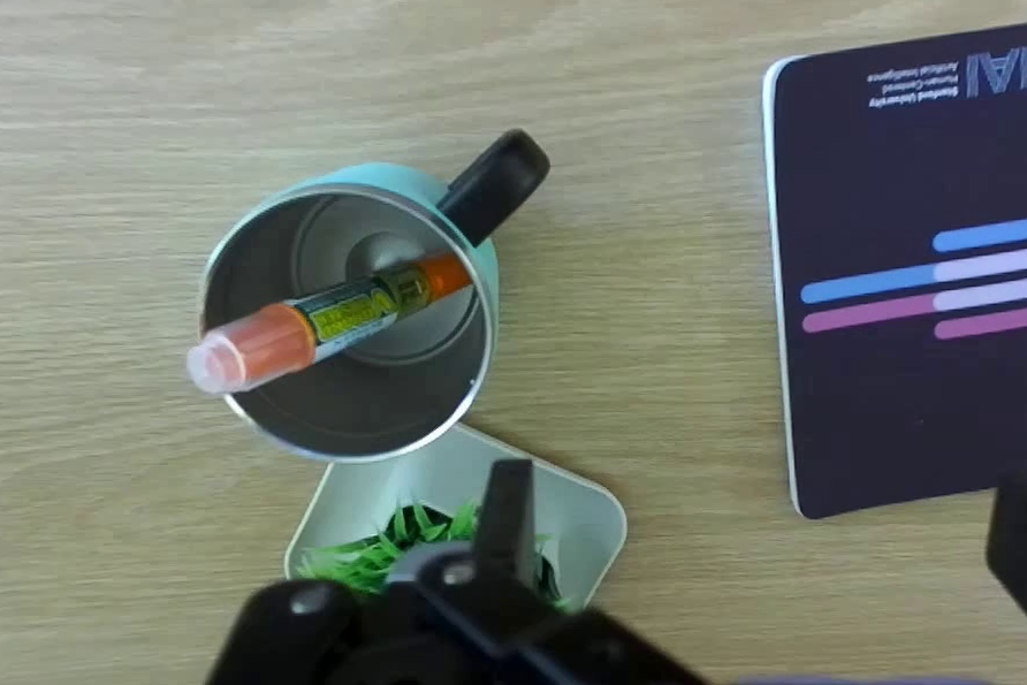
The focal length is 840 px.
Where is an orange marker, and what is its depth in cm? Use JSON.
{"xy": [348, 318], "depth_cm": 28.2}
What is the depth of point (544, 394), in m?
0.383
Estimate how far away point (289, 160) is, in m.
0.343
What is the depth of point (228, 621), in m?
0.416
